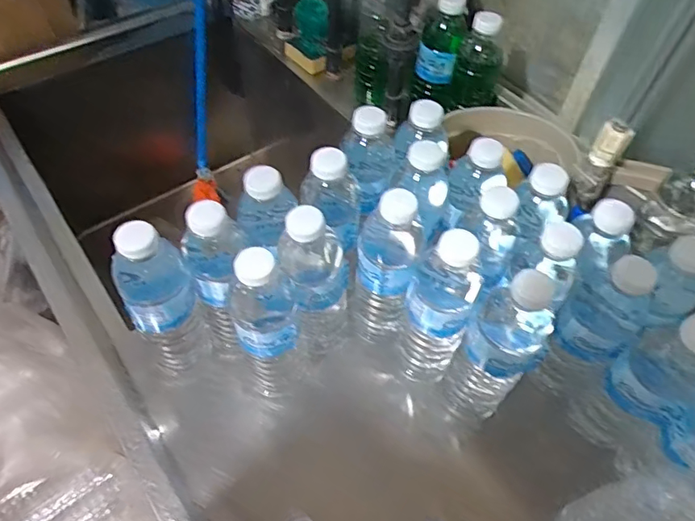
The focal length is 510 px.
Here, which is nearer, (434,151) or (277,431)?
(434,151)

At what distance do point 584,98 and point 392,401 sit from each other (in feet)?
1.565

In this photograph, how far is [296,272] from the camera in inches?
17.51

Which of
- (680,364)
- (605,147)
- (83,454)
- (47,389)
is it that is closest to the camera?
(680,364)

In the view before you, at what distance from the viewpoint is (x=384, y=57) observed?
28.38 inches

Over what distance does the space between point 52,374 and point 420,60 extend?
2.342 ft

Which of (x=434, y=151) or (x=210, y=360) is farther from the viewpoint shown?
(x=210, y=360)

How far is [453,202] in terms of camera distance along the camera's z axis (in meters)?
0.522

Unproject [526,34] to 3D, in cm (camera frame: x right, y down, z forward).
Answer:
(27.6, -34.8, 78.8)

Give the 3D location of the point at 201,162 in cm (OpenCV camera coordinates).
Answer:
(-32.6, -22.0, 114.8)

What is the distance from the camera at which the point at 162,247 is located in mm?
427

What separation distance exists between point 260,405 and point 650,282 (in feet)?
1.263

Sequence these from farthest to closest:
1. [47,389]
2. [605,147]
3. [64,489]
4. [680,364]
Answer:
[64,489] → [47,389] → [605,147] → [680,364]

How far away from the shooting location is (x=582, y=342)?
18.21 inches

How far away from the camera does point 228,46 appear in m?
1.018

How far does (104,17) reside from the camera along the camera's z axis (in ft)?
3.559

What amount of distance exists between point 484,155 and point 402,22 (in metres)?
0.290

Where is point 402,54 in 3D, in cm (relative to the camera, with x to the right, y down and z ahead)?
(7.5, -27.9, 69.3)

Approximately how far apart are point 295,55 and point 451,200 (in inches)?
19.18

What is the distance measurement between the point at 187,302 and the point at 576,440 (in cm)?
42.7

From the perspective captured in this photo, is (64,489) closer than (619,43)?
No

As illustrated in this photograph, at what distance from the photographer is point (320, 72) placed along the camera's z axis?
86.9 cm

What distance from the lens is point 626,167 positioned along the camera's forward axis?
594mm
